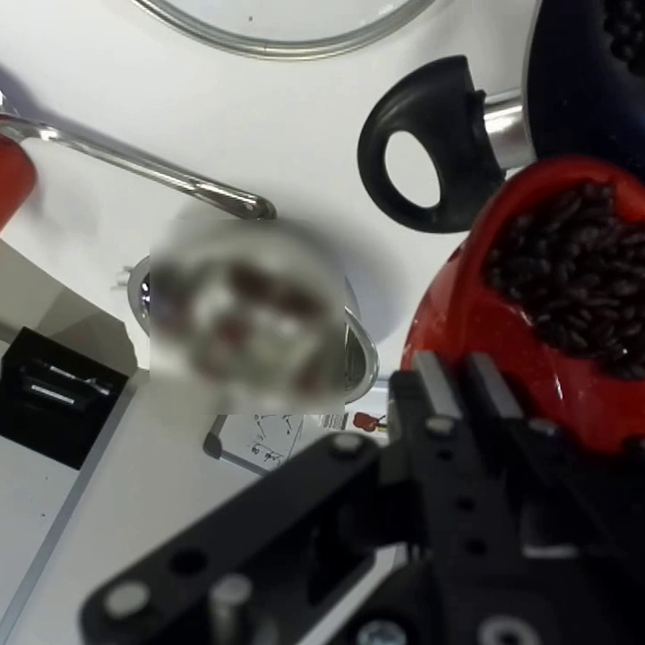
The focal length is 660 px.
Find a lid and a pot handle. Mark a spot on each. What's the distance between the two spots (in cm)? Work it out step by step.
Lid: pixel (298, 30), depth ≈ 36.8 cm
Pot handle: pixel (430, 108), depth ≈ 26.3 cm
Offset across the image ≈ 9.7 cm
Depth offset = 36.8 − 26.3 = 10.5 cm
Straight-line distance = √(offset across the image² + depth offset²) = √(9.7² + 10.5²) = 14.3 cm
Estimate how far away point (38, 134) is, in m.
0.483
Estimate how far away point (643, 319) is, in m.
0.208
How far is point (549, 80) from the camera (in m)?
0.272
